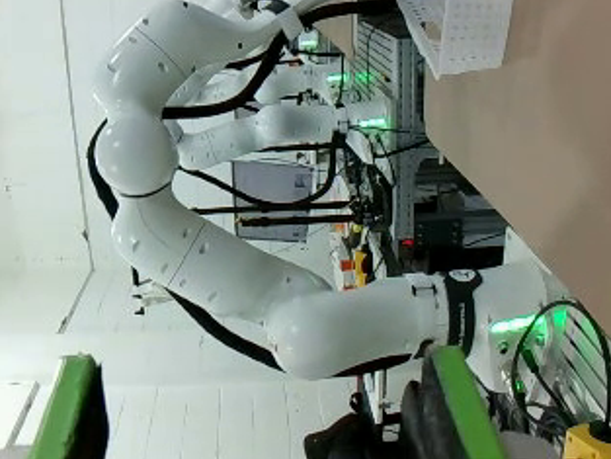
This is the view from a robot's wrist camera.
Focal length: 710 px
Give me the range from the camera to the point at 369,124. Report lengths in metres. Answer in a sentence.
It's about 2.03 metres away.

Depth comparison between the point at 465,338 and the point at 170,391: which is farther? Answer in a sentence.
It's the point at 170,391.

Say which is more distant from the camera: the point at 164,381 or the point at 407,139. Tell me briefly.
Probably the point at 164,381.

